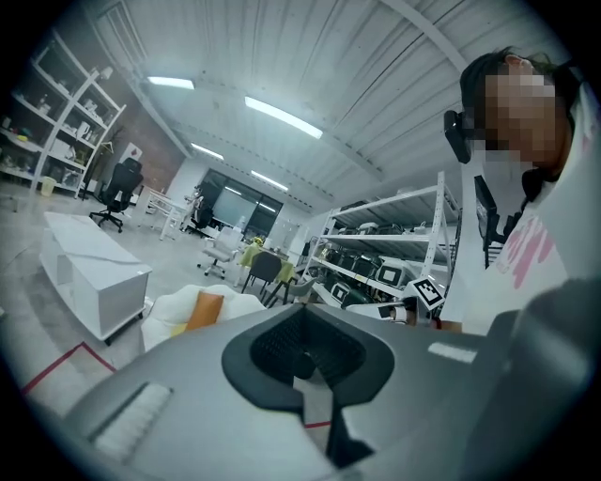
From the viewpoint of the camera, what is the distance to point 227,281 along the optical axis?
7.304 ft

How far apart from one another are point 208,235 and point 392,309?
19.147 feet

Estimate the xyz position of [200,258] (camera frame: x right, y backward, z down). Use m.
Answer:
(-2.124, -2.533, 0.412)

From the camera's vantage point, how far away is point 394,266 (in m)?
1.07

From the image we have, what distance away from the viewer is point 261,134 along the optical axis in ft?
8.51

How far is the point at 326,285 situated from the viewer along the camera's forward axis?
6.742 feet

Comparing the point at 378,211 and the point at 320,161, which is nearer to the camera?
the point at 378,211

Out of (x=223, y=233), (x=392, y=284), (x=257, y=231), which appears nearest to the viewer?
(x=392, y=284)

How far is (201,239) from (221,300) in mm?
4224

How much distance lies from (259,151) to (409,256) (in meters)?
3.89

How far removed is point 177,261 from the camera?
6.114 ft

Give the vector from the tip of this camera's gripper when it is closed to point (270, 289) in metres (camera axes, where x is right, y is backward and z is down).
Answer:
(-0.409, -1.546, 0.572)

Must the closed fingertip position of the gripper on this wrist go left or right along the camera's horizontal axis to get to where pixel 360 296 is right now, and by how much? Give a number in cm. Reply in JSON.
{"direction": "right", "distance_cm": 54.6}

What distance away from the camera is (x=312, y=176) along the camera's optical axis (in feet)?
11.61

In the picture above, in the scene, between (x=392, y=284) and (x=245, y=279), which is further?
(x=245, y=279)

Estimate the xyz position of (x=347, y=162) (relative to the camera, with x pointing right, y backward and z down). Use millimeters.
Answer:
(855, -2488, -1490)

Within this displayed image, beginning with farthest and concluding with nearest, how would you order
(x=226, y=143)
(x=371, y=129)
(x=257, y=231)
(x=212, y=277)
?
(x=257, y=231) > (x=226, y=143) > (x=212, y=277) > (x=371, y=129)

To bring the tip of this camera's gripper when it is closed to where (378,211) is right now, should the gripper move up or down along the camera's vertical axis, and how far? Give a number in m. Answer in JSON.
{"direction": "up", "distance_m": 0.401}

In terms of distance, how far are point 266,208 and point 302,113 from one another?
3740 mm

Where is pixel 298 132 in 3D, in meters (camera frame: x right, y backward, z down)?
(-0.102, -2.236, -1.935)

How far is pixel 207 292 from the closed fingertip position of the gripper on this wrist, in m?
1.12

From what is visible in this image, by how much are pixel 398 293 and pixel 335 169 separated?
2771mm

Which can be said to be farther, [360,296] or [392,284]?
[360,296]

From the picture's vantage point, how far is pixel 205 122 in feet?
8.31

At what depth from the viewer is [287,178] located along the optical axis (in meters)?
3.91

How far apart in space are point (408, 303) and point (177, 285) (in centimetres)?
213.1

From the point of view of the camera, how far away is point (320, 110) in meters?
1.60
